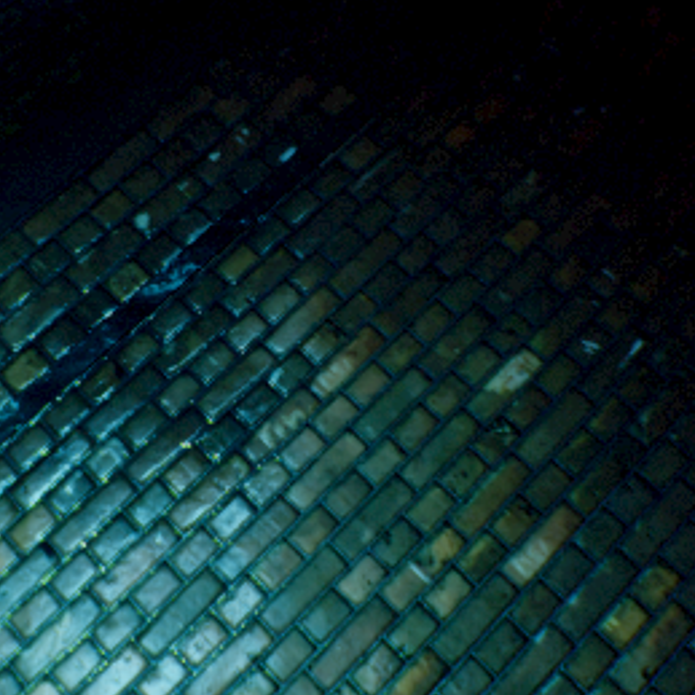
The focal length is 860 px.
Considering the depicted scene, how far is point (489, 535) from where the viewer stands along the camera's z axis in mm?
2464

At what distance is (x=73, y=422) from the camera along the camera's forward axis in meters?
2.48

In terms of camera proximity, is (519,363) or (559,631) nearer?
(559,631)

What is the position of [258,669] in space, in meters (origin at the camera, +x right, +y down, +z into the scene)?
(-0.25, 0.86, 2.30)

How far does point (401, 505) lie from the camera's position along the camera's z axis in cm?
247

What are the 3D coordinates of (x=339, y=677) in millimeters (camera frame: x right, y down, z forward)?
(-32, 877, 2310)

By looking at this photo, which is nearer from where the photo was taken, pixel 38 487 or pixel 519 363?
pixel 38 487

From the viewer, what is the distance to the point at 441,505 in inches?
97.6

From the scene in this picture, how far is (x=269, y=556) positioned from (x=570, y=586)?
821 millimetres

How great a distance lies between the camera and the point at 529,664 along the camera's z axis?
2.36 metres

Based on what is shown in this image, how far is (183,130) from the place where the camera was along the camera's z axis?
9.32ft

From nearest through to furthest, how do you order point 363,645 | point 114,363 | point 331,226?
point 363,645
point 114,363
point 331,226

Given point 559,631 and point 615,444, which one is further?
point 615,444

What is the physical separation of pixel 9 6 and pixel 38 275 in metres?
1.08

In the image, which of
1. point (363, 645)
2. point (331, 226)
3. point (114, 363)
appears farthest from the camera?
point (331, 226)

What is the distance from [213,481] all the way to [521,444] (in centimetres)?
90

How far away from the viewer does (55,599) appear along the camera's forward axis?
91.1 inches

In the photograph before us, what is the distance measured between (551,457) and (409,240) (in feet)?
2.57

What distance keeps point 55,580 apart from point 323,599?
0.75 meters

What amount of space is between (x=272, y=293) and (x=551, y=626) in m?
1.23

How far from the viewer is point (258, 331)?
2614 mm

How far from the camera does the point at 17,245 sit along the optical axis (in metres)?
2.66

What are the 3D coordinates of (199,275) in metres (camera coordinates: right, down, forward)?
(-0.47, -0.23, 2.66)
